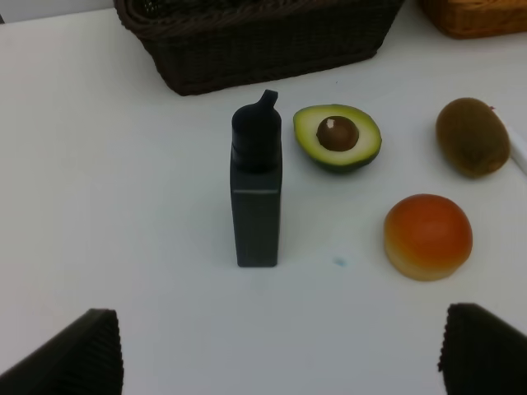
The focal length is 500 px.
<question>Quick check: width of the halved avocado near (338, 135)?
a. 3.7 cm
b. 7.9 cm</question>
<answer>b. 7.9 cm</answer>
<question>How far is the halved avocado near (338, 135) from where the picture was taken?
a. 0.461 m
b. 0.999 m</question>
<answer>a. 0.461 m</answer>
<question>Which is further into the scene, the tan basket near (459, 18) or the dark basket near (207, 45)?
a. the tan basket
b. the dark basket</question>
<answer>a. the tan basket</answer>
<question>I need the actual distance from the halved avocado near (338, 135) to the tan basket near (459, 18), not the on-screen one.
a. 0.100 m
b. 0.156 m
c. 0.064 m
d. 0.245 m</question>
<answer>d. 0.245 m</answer>
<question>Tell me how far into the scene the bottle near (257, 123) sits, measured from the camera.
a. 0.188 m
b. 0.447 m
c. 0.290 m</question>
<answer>c. 0.290 m</answer>
